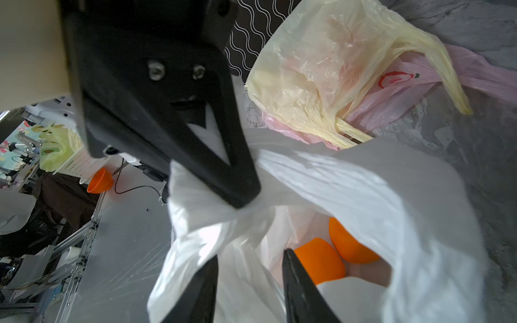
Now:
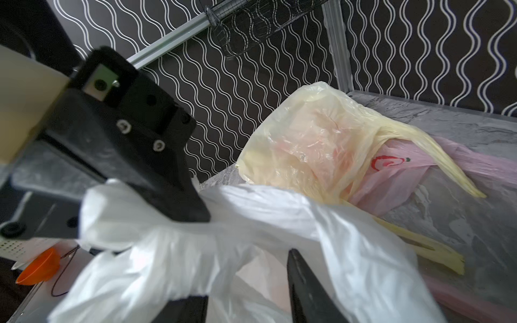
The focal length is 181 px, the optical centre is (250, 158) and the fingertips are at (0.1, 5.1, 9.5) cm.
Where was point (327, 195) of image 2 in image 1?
[326, 114]
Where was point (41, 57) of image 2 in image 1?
out of view
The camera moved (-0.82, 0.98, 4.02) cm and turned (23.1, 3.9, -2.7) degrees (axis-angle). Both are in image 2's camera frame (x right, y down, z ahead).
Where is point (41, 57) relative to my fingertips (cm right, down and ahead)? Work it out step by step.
In image 1: out of view, so can't triangulate
Depth by eye ≈ 11.9 cm
Right of the camera ≈ -13.8 cm
Down from the camera ≈ -6.2 cm
Offset = (right, down, depth) − fingertips = (-13.8, -6.2, 11.9) − (0.1, 5.1, 9.5) = (-13.9, -11.3, 2.4) cm
Would the fingertips close on that exact spot? no
